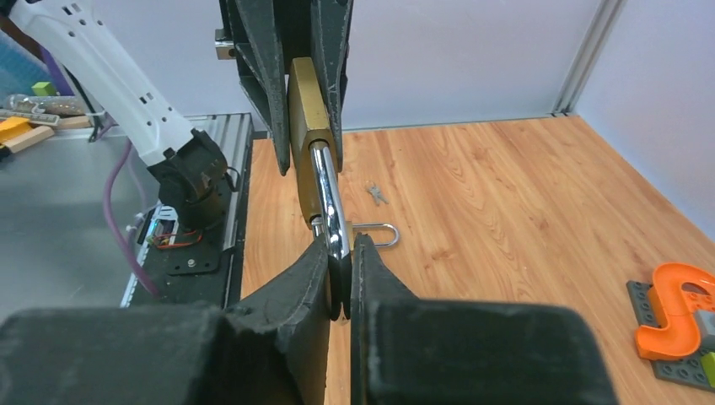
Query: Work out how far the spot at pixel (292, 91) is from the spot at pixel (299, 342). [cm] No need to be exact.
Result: It comes to 12 cm.
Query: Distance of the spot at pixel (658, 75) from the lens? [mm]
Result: Its depth is about 629 mm.
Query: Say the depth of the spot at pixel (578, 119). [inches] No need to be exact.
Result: I'd estimate 31 in.
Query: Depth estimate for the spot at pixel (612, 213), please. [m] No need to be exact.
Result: Roughly 0.59 m.
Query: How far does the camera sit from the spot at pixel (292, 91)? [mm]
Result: Around 159 mm.
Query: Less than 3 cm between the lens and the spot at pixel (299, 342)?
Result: no
